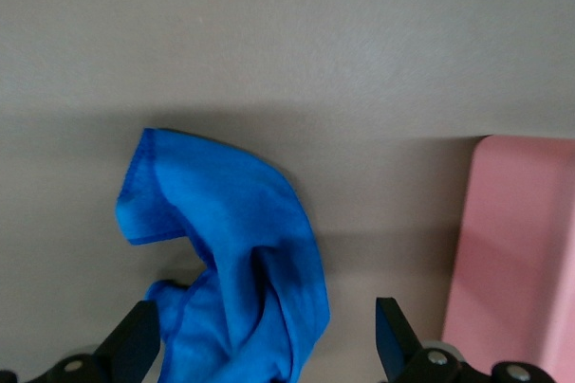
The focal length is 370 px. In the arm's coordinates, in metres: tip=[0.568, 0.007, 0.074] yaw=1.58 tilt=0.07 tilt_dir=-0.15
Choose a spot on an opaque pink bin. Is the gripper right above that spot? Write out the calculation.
Opaque pink bin: at (520, 305)
Spot straight below the gripper: (273, 254)
Error right in the picture ~ 0.111 m
Error up in the picture ~ -0.001 m
Picture right, in the arm's axes = (cos(yaw), sin(yaw)) = (cos(1.58), sin(1.58)) = (-0.009, 1.000)
Picture up, in the arm's axes = (-sin(yaw), cos(yaw)) = (-1.000, -0.009)
Move = error right * picture right + error up * picture up = 0.111 * (-0.009, 1.000) + (-0.001) * (-1.000, -0.009) = (0.000, 0.111) m
New position = tip + move = (0.568, 0.007) + (0.000, 0.111) = (0.568, 0.118) m
Distance to move = sqrt(0.000**2 + 0.111**2) = 0.111 m
Lined up (within 0.02 m)? 0.111 >= 0.02, so no
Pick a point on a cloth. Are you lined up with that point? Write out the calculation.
Cloth: at (242, 331)
Spot straight below the gripper: (273, 254)
Error right in the picture ~ -0.018 m
Error up in the picture ~ -0.042 m
Picture right, in the arm's axes = (cos(yaw), sin(yaw)) = (cos(1.58), sin(1.58)) = (-0.009, 1.000)
Picture up, in the arm's axes = (-sin(yaw), cos(yaw)) = (-1.000, -0.009)
Move = error right * picture right + error up * picture up = -0.018 * (-0.009, 1.000) + (-0.042) * (-1.000, -0.009) = (0.042, -0.018) m
New position = tip + move = (0.568, 0.007) + (0.042, -0.018) = (0.610, -0.011) m
Distance to move = sqrt(0.042**2 + (-0.018)**2) = 0.046 m
Lined up (within 0.02 m)? 0.046 >= 0.02, so no
